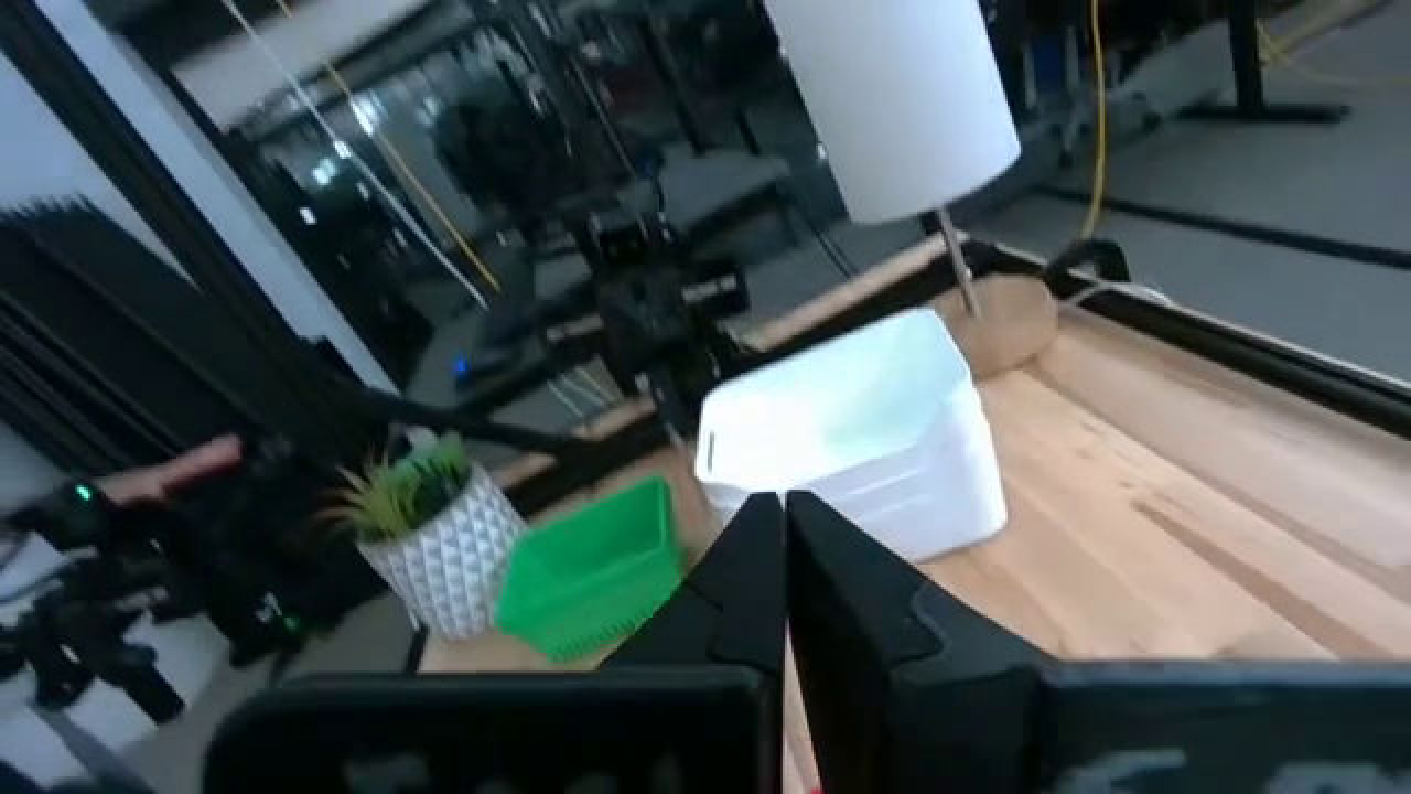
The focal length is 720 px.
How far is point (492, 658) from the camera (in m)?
0.638
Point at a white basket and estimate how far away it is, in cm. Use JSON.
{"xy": [854, 426], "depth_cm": 59.9}
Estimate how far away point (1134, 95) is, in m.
3.510
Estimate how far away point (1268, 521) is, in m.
0.414
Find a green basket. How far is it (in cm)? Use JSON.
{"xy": [605, 592], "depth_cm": 55.3}
